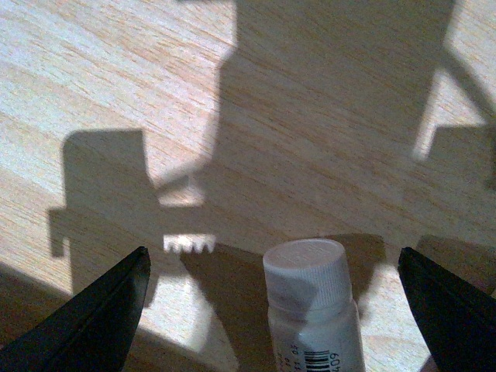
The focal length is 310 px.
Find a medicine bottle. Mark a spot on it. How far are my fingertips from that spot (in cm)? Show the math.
Where the fingertips would meet: at (272, 259), depth: about 10.0 cm
Medicine bottle: at (314, 325), depth: about 9.6 cm
Ahead = object depth - fingertip depth = 9.6 - 10.0 = -0.4 cm
Right of the fingertips: about 1.3 cm
Down from the fingertips: about 2.0 cm
Total distance = sqrt(ahead^2 + right^2 + down^2) = sqrt((-0.4)^2 + 1.3^2 + 2.0^2) = 2.4 cm
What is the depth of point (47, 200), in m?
0.119
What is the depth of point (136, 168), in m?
0.117
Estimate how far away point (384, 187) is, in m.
0.119
